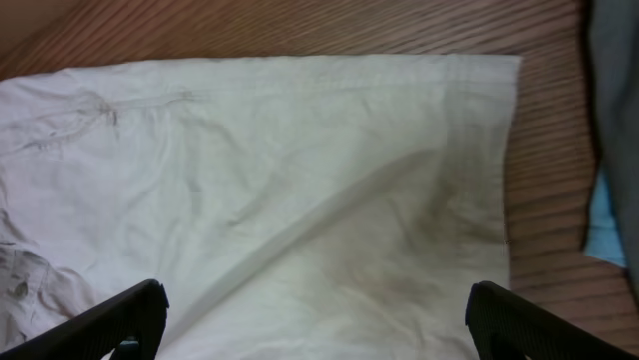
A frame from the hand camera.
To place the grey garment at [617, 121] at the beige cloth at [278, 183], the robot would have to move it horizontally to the left in the image.
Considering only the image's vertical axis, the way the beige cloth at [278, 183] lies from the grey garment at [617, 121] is down.
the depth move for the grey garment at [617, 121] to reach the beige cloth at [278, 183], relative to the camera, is farther
